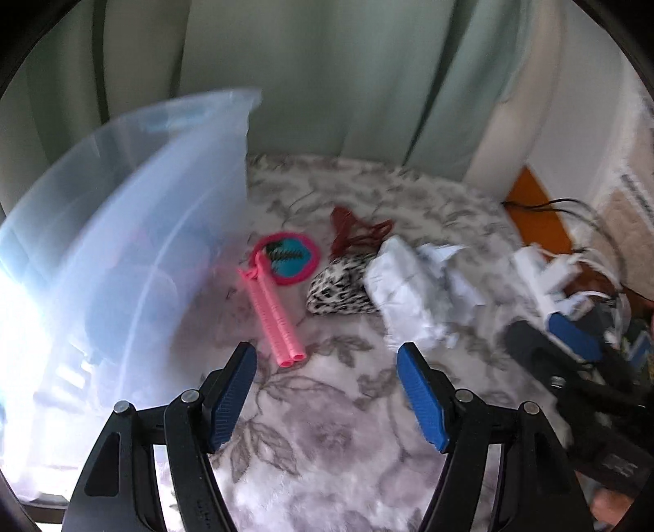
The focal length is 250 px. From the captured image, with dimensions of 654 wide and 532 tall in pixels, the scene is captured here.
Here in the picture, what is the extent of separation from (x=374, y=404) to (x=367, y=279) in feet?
0.327

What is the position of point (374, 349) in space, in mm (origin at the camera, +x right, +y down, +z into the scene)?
(42, 59, 207)

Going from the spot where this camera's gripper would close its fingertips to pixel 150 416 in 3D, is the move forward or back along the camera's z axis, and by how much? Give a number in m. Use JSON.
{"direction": "back", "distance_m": 0.066}

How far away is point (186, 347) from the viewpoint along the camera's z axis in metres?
0.194

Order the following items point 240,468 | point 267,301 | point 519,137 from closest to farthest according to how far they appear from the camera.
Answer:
point 240,468 < point 267,301 < point 519,137

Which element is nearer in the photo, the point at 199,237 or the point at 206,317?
the point at 199,237

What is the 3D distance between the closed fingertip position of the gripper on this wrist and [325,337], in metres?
0.082

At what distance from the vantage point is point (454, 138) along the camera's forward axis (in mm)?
326

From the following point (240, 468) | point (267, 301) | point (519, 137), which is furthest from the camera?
point (519, 137)

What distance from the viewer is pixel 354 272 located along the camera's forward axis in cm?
19.9

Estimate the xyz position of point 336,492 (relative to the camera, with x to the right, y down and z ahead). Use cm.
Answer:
(0.8, 15.5, 13.5)

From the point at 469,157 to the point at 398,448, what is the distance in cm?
44.9

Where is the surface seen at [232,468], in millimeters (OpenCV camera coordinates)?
(-69, 140, 139)

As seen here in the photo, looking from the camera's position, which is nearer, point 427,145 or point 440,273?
point 440,273

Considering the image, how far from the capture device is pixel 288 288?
0.239m

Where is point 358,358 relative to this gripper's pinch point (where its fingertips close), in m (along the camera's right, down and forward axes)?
(0.027, 0.030, 0.071)

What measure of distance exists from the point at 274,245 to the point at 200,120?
0.523ft

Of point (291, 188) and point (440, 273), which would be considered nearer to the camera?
point (440, 273)

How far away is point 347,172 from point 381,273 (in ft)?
0.835

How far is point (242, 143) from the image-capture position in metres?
0.170

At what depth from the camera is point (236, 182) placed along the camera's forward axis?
0.653ft

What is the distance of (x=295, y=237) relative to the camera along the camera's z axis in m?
0.278

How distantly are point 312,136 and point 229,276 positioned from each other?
25.5 cm

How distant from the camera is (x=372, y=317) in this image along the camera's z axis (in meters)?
0.226

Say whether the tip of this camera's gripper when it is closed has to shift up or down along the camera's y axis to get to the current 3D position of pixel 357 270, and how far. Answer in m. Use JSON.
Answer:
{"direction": "up", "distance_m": 0.042}

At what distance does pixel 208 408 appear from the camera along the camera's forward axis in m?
0.069

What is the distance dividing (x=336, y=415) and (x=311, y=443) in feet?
0.097
